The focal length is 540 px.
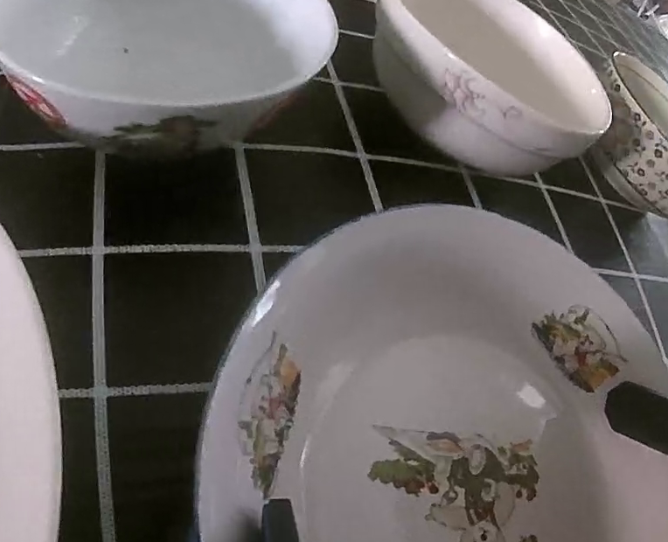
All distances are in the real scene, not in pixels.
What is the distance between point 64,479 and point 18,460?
3.1cm

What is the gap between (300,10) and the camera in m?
0.179

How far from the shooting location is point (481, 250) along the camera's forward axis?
17.0cm

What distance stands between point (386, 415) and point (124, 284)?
0.290ft

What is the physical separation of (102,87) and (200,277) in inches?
3.32

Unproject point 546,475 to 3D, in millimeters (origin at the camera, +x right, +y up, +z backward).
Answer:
(76, -66, -166)

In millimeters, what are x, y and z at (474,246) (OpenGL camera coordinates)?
(45, 9, -169)

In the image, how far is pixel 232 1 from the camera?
0.628 ft

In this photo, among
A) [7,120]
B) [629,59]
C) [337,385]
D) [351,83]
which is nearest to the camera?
[337,385]

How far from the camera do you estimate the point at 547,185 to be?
0.264m

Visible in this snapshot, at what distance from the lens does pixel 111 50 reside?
183mm

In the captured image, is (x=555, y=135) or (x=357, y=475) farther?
(x=555, y=135)

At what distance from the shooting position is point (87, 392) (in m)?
0.132

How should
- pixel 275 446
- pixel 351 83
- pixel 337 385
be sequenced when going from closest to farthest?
pixel 275 446 < pixel 337 385 < pixel 351 83

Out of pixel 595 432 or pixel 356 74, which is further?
pixel 356 74

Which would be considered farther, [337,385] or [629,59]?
[629,59]

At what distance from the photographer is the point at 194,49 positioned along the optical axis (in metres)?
0.197

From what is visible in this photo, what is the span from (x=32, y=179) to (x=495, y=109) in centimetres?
16.3

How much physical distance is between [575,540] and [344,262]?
12.5 centimetres

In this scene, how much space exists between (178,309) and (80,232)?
0.042 metres

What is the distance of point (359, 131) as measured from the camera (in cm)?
22.8

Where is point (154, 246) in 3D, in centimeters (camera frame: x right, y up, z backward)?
(-5.6, 0.9, -16.4)

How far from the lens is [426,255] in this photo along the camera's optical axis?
164mm
